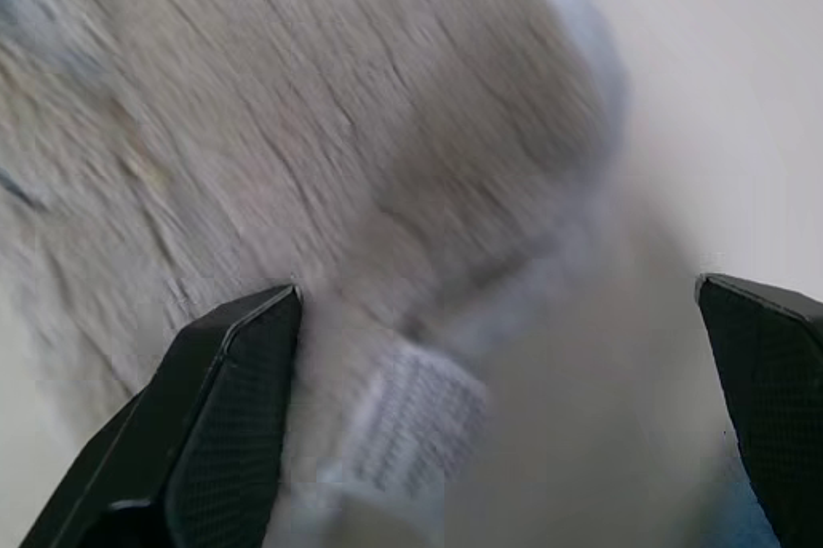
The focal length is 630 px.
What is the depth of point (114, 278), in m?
0.087
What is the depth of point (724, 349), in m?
0.095
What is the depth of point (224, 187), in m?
0.094
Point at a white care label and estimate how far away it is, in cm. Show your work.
Pixel: (421, 416)
Edges: (379, 505), (449, 359)
Size in the image = √((449 − 379)² + (505 − 359)²) = 162 px
Physical size ≈ 2.3 cm
Distance from the camera = focal length × physical size / size in the image = 630 × 2.3 / 162 = 8.9 cm
